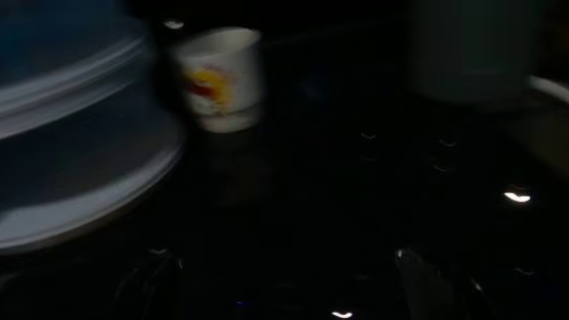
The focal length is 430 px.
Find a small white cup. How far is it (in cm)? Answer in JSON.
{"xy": [219, 61], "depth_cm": 38.9}
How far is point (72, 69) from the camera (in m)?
0.30
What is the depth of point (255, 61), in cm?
41.2
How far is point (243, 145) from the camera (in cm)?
40.8
